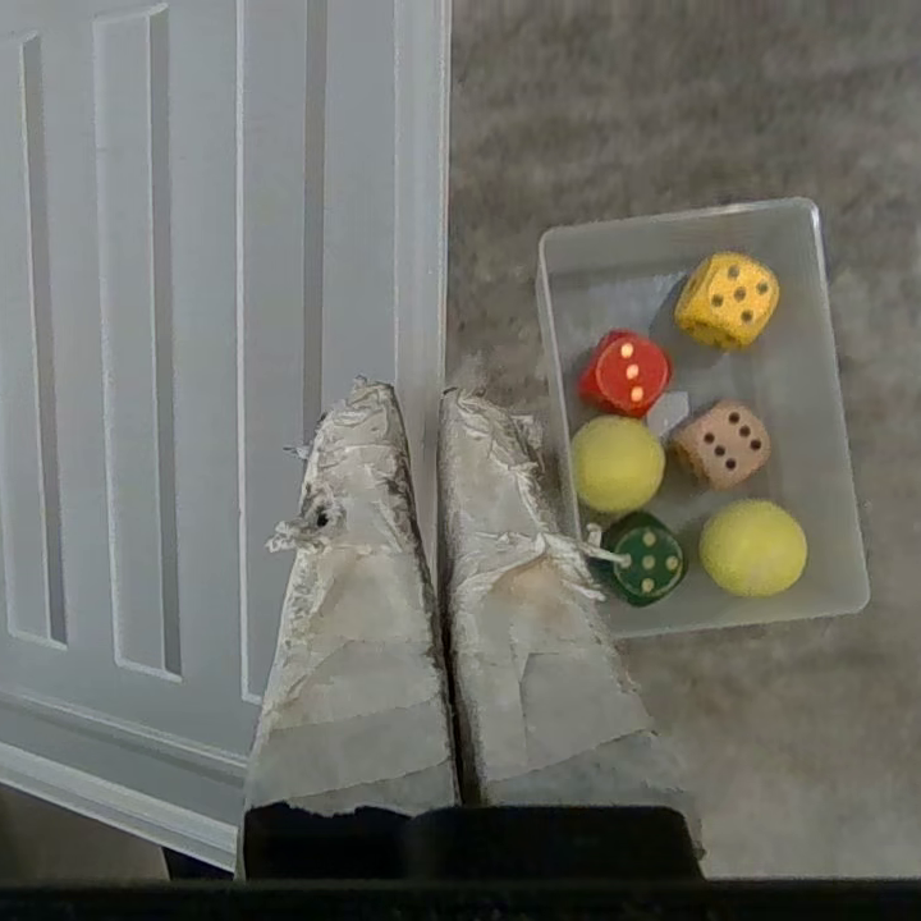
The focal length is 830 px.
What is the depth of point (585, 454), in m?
0.549
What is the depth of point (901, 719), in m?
0.595
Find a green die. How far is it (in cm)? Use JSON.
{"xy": [645, 558], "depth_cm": 55.0}
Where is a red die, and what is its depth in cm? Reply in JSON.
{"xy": [623, 372], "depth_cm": 55.4}
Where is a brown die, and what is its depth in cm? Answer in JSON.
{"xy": [720, 445], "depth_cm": 55.2}
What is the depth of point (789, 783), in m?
0.598
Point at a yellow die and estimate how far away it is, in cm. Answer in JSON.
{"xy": [727, 299], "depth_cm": 55.0}
